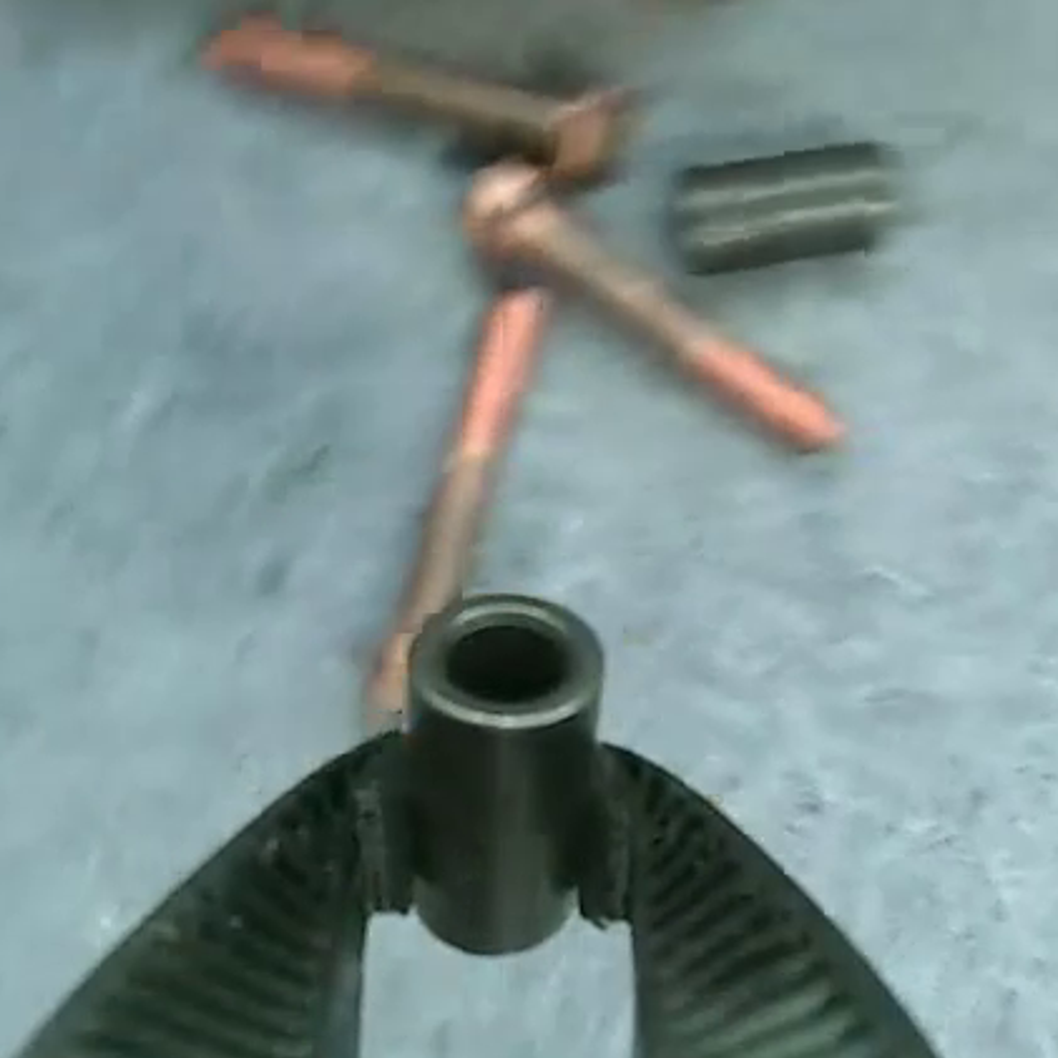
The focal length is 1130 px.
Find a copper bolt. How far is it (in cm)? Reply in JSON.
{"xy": [511, 219], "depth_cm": 19.0}
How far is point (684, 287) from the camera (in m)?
0.202
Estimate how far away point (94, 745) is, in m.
0.209
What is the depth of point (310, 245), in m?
0.205
